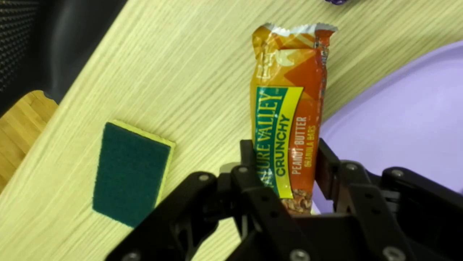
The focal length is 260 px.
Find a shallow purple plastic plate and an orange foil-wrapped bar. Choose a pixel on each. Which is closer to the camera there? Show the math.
Shallow purple plastic plate: pixel (396, 128), depth ≈ 21.7 cm
Orange foil-wrapped bar: pixel (288, 82), depth ≈ 13.7 cm
Comparison: 13.7 < 21.7
Closer: orange foil-wrapped bar
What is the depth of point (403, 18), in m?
0.20
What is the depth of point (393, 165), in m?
0.23
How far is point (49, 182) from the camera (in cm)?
31.7
